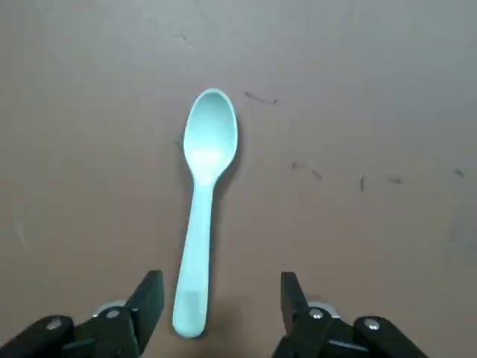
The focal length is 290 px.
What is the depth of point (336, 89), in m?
0.173
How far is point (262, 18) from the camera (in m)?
0.175
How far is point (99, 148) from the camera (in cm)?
19.1
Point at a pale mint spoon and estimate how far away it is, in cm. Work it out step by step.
Pixel: (203, 201)
Edges: (192, 337), (215, 89)
Size in pixels = √((215 − 192)² + (337 − 89)²) = 249 px
Physical size ≈ 15.3 cm
Distance from the camera = focal length × physical size / size in pixels = 290 × 15.3 / 249 = 17.8 cm
